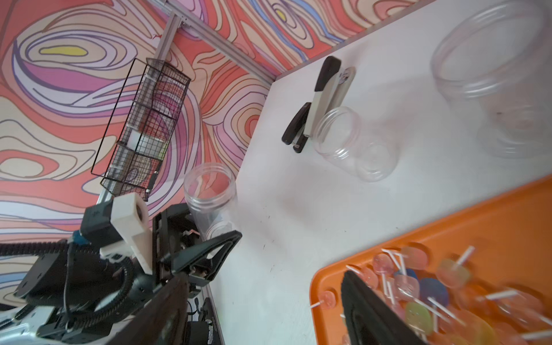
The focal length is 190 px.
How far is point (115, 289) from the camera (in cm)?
23.4
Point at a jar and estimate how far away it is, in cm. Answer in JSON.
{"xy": [349, 149], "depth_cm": 24.2}
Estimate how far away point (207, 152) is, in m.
0.75
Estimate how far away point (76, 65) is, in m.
0.55
